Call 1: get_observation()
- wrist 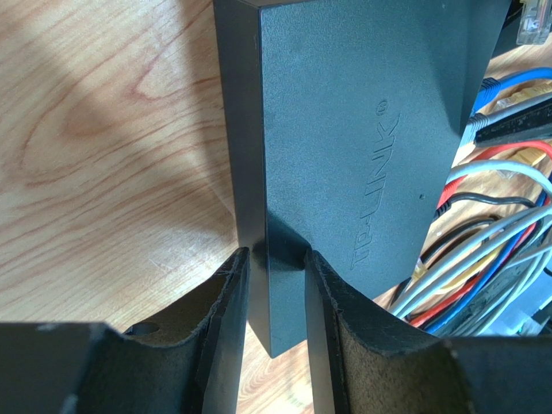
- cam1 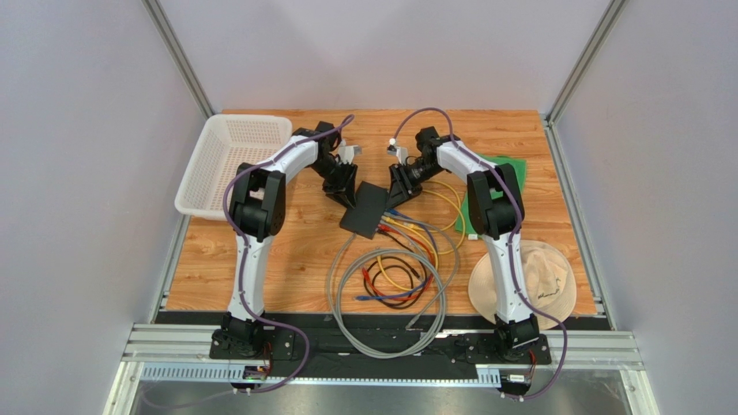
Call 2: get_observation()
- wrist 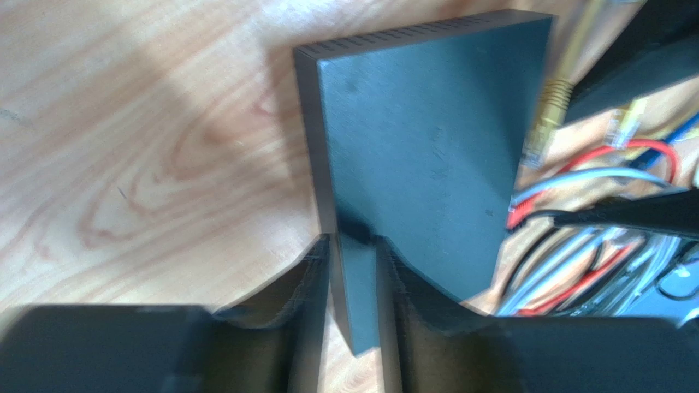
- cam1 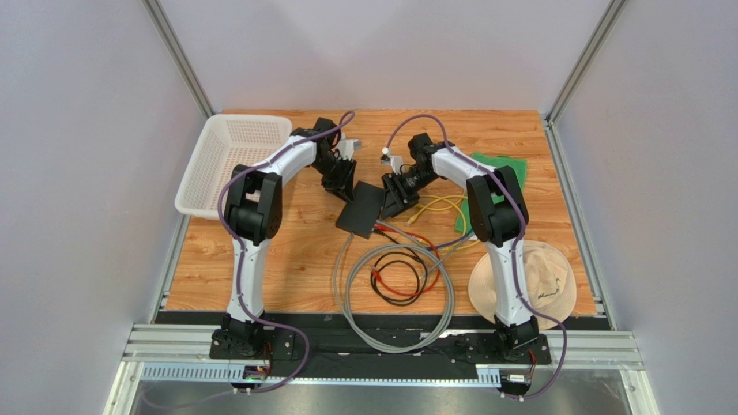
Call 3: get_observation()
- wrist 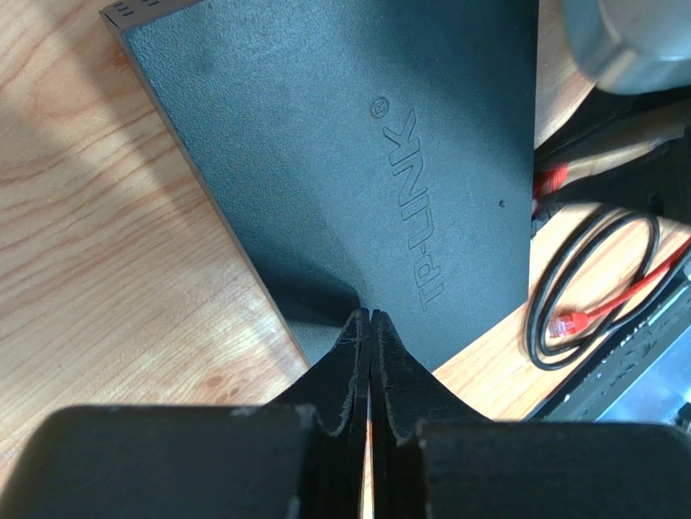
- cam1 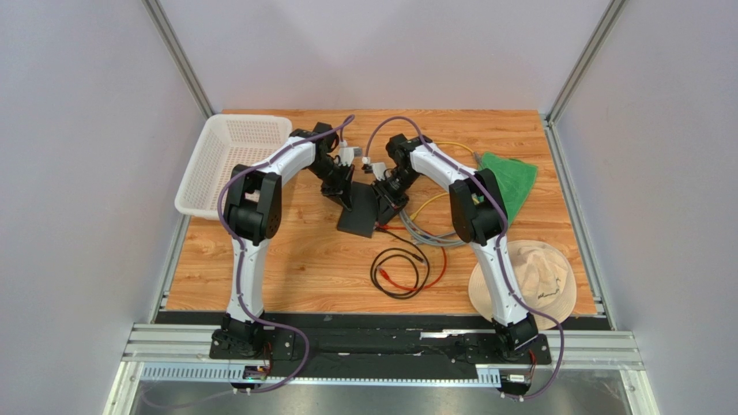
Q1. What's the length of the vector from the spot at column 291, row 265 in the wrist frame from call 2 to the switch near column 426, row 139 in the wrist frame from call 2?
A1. 88 millimetres.

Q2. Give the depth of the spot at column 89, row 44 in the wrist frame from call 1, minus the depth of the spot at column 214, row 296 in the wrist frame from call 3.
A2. -61 millimetres.

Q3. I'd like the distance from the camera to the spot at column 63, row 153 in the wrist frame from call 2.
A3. 107 millimetres.

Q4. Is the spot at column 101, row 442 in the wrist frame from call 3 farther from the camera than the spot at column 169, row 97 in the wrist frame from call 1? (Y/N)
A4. N.

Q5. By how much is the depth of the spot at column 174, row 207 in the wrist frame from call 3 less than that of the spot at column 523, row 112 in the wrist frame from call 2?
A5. 25 millimetres.

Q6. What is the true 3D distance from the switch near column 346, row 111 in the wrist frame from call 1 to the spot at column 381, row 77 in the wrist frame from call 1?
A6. 15 millimetres.

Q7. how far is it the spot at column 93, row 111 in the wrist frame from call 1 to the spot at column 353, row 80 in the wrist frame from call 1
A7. 73 millimetres.

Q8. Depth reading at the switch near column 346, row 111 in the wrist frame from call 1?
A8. 116 millimetres.

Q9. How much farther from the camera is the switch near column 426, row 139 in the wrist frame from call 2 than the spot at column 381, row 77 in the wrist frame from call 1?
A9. 21 millimetres.

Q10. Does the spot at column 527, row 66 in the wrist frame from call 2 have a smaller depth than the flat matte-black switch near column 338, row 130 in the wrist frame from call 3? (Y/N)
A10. N.

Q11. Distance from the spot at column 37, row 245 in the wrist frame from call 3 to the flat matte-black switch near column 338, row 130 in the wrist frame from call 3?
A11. 78 millimetres.

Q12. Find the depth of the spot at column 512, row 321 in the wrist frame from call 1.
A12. 731 millimetres.

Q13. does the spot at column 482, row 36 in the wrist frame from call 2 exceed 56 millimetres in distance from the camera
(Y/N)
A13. Y.

